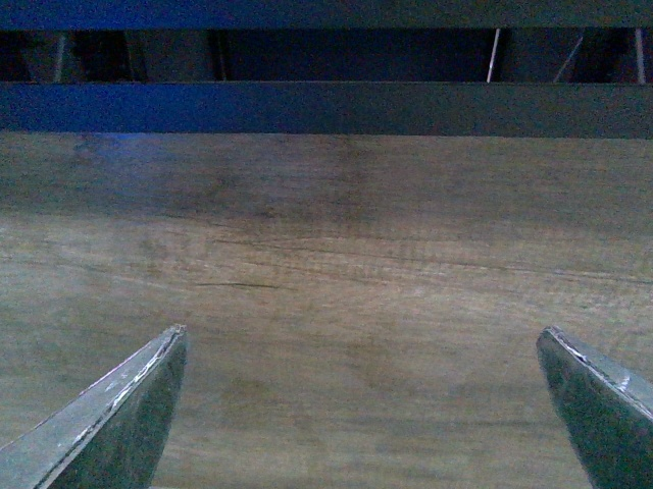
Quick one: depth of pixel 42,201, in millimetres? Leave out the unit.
280
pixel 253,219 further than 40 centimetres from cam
No
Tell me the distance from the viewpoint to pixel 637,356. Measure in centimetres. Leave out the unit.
29.3
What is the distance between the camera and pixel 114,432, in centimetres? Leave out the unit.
7.1
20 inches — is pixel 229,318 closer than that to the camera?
Yes
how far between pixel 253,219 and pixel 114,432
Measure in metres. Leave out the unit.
0.207
